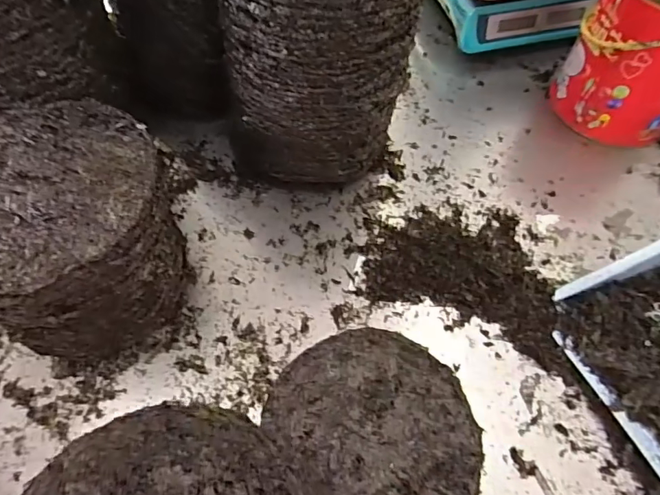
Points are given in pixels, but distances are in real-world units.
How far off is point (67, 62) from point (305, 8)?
24.8 cm

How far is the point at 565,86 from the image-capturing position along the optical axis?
64.2 cm

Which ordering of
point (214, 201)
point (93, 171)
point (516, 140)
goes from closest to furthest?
point (93, 171), point (214, 201), point (516, 140)

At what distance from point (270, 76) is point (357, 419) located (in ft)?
1.116

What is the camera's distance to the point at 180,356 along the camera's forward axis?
0.481 metres

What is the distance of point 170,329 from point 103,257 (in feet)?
0.525

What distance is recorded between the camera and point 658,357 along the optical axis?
46.8cm

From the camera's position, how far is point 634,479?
44.9cm

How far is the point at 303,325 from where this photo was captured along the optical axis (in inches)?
19.90

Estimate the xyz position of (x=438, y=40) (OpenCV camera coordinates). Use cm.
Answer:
(17.2, -33.6, 73.5)

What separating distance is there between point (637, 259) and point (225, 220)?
454mm

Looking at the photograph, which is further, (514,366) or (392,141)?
(392,141)

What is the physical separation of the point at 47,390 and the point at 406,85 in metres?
0.601

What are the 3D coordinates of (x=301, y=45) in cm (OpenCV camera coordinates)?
(-2.7, -18.2, 40.2)

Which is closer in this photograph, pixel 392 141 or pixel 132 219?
pixel 132 219

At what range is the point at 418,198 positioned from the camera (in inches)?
23.22

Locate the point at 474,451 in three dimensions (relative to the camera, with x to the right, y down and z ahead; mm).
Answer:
(129, 184, 442)

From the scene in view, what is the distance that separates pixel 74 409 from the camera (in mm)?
449

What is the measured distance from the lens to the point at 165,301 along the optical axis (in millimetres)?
478

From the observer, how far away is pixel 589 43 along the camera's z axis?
0.581m

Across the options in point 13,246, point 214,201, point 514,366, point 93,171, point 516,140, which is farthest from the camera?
point 516,140

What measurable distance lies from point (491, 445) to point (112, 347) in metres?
0.379
